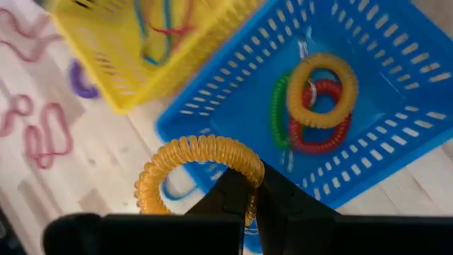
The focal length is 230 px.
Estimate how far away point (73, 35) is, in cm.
18.5
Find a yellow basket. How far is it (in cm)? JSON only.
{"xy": [96, 22], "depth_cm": 21.0}
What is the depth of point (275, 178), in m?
0.083
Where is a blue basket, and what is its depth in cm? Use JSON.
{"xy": [375, 32], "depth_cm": 13.4}
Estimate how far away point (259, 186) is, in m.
0.084
